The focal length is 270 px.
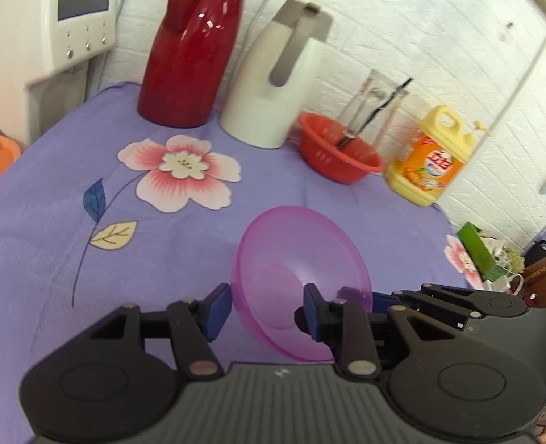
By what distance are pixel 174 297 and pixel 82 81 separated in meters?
0.557

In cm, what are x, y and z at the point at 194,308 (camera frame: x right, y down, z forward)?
(-3.3, 3.6, 10.6)

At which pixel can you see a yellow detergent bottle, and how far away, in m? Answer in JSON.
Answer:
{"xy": [431, 160], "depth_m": 0.510}

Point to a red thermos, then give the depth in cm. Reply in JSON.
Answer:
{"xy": [188, 51], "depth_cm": 32.6}

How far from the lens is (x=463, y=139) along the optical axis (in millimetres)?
490

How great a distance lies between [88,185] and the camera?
240mm

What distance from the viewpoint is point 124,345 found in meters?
0.063

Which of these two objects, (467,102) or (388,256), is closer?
(388,256)

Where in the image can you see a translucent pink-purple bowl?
[297,269]

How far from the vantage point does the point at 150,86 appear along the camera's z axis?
1.166 ft

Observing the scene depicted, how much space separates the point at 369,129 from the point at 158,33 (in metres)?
0.395

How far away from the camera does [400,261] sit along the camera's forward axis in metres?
0.385

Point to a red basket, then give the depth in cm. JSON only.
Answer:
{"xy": [337, 157], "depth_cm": 41.5}

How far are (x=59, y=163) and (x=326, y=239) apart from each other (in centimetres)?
30.6

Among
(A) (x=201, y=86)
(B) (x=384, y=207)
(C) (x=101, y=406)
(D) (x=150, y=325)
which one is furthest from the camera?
(B) (x=384, y=207)

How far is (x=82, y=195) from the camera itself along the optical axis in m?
0.227

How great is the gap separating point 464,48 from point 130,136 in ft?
2.324

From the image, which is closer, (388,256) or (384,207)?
(388,256)

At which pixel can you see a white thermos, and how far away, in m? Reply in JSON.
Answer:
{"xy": [275, 80], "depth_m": 0.342}

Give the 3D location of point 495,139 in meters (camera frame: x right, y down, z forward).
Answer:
(0.648, -0.246, 0.562)

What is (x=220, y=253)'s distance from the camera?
0.260 m

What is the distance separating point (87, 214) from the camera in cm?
21.8
